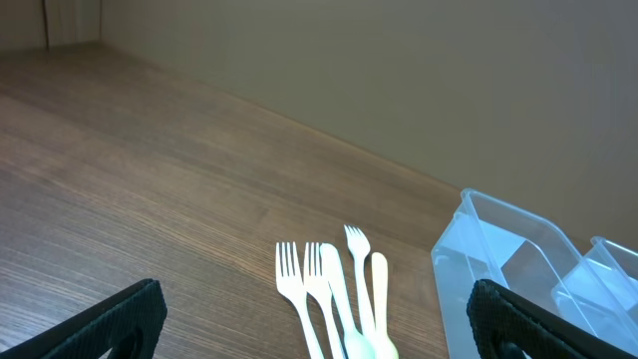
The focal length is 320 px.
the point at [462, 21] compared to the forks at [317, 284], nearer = the forks at [317, 284]
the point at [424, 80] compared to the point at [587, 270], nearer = the point at [587, 270]
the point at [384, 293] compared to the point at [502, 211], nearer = the point at [384, 293]
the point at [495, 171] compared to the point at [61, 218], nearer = the point at [61, 218]
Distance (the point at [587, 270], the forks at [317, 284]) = 338 mm
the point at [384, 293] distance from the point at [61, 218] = 312 mm
